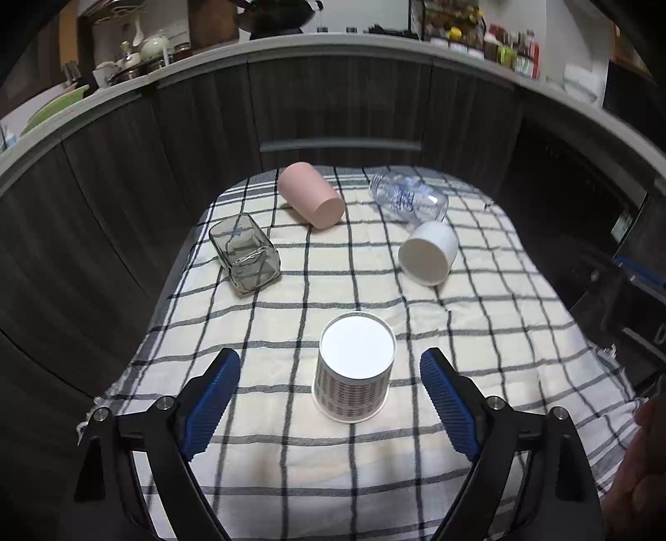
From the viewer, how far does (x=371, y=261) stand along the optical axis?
1.131 ft

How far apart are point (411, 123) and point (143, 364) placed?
0.978 metres

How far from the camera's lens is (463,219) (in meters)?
0.411

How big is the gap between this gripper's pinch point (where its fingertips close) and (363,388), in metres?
0.049

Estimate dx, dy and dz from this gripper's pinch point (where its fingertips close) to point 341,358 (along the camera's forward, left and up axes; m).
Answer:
(0.026, -0.007, -0.013)

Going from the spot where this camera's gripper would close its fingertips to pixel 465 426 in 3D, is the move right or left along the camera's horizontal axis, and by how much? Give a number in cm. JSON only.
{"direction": "right", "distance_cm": 4.2}

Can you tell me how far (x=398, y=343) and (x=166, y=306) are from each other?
29.7 cm

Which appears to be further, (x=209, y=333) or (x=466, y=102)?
(x=466, y=102)

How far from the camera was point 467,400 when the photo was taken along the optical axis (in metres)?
0.070

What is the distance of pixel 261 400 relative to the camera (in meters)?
0.222

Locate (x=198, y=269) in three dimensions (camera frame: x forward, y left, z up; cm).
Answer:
(33.7, 19.2, 1.9)

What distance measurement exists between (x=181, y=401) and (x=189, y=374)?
199 millimetres

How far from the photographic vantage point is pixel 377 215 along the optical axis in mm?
412

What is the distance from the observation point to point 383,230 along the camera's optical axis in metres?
0.388

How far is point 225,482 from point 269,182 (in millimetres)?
512

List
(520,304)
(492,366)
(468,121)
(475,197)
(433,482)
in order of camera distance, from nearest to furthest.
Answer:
(433,482), (492,366), (520,304), (475,197), (468,121)

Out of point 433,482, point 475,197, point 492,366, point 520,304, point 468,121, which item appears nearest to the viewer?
point 433,482

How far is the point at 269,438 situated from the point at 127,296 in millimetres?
714

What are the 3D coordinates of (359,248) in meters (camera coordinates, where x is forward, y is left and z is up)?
(0.362, -0.042, 0.049)

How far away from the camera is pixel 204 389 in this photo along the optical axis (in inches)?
3.00

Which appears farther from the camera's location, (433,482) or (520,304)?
(520,304)

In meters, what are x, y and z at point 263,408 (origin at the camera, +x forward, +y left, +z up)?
(0.217, 0.063, -0.120)

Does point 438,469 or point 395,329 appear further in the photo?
point 395,329

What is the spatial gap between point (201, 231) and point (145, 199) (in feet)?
1.787

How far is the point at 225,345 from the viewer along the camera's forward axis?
0.853 feet

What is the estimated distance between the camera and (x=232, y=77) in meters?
0.583

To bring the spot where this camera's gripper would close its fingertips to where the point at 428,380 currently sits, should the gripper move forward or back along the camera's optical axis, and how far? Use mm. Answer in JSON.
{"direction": "back", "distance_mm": 31}
